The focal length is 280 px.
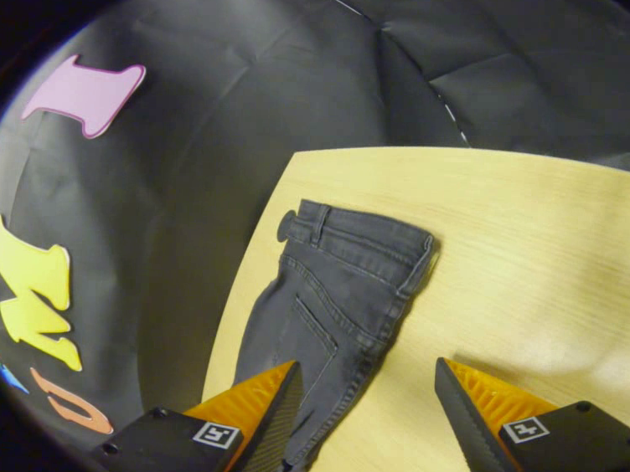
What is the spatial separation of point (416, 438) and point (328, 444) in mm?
103

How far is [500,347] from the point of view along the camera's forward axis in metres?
0.107

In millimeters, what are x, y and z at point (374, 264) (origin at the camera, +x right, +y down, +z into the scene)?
(45, 24, 197)

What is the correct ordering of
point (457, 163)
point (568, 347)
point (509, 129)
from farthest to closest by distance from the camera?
point (509, 129), point (457, 163), point (568, 347)

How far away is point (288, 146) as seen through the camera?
50.1 centimetres

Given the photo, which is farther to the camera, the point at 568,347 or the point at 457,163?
the point at 457,163

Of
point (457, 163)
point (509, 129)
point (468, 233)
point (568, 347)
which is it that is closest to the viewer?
point (568, 347)

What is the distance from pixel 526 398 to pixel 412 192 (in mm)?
186

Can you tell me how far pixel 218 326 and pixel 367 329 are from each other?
17.94 inches

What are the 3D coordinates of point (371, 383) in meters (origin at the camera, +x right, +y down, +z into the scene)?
(0.038, 0.125, 0.170)

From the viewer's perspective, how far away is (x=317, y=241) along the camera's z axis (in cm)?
26.6

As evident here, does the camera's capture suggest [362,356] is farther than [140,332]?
No

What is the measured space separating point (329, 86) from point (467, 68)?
32.6 cm

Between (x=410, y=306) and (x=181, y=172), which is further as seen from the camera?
(x=181, y=172)

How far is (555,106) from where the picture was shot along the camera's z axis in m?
0.367

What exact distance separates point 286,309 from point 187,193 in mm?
303

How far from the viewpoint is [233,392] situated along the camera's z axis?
100mm

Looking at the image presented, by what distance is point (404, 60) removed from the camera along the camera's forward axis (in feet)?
1.509

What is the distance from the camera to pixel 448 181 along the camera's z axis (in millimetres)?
180

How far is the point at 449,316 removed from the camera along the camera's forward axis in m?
0.143

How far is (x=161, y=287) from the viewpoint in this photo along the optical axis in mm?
436

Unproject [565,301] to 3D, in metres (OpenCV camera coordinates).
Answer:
(0.123, 0.035, 0.086)

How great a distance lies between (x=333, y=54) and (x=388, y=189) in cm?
39.3
